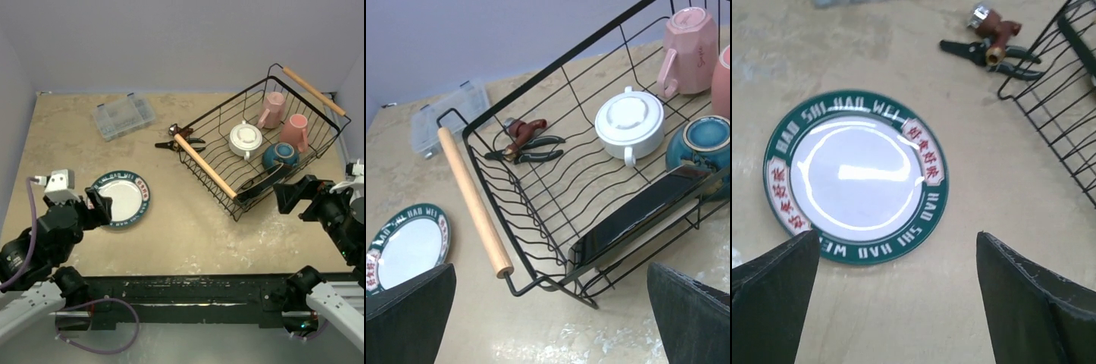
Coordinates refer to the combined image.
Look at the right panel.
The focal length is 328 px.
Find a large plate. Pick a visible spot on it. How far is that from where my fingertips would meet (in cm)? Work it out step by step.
Where the fingertips would meet: at (896, 237), depth ~ 14.8 cm
Large plate: at (856, 186), depth ~ 36.6 cm
Forward = object depth - fingertip depth = 36.6 - 14.8 = 21.8 cm
Right of the fingertips ~ -5.5 cm
Down from the fingertips ~ -2.2 cm
Total distance = sqrt(forward**2 + right**2 + down**2) = sqrt(21.8**2 + (-5.5)**2 + (-2.2)**2) = 22.6 cm
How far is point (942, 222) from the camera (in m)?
0.392
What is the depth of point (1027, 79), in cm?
50.4
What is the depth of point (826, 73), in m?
0.406
